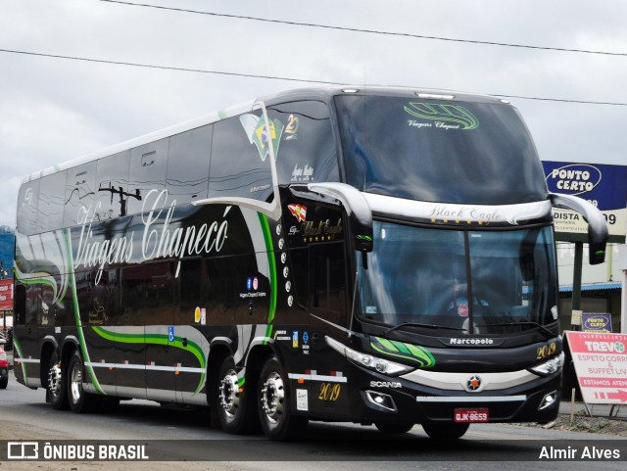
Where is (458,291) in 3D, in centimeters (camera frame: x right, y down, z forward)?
(166, 64, 1461)

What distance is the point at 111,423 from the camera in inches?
831

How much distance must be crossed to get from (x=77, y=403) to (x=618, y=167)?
20682 mm

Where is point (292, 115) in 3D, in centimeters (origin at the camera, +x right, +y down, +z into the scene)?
(-27, -155, 1639)

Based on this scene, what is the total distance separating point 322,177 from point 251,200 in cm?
210

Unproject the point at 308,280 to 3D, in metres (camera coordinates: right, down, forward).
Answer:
(-0.07, 0.55, 15.66)

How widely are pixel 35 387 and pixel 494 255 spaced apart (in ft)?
46.0

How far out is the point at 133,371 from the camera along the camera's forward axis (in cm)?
2128

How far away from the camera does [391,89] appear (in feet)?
51.8

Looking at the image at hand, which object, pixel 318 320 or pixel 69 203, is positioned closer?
pixel 318 320

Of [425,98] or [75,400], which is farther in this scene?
[75,400]

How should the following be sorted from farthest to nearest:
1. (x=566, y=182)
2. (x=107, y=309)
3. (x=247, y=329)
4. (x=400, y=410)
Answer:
(x=566, y=182) > (x=107, y=309) > (x=247, y=329) > (x=400, y=410)

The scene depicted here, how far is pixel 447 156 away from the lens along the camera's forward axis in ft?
49.9

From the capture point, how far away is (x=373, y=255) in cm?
1460

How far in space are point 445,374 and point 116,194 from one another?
984 centimetres

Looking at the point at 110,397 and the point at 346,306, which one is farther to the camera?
the point at 110,397

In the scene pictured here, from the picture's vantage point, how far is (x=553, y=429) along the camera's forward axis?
20.4 meters

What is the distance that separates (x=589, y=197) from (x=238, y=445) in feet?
83.3

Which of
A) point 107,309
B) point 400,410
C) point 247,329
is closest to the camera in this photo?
point 400,410

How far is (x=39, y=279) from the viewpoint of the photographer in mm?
26266

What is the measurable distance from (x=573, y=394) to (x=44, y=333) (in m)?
11.0

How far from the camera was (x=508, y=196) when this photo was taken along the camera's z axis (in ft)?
50.0

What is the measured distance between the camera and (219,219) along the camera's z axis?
18.2 metres
